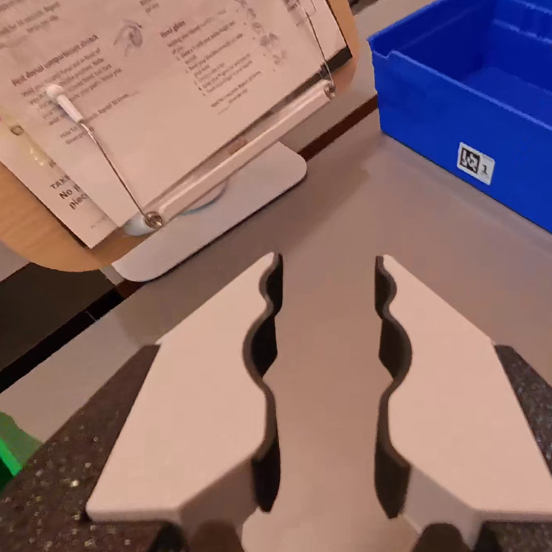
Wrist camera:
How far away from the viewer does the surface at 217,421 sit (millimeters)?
Approximately 77 millimeters.
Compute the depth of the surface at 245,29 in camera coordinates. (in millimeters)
Approximately 348 millimeters.
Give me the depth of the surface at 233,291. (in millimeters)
Approximately 116 millimeters.
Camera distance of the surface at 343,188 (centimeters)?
Approximately 45.5 centimeters.
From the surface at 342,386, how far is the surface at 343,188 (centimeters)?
Approximately 22.0 centimeters.
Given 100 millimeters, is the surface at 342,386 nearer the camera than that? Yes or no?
No.
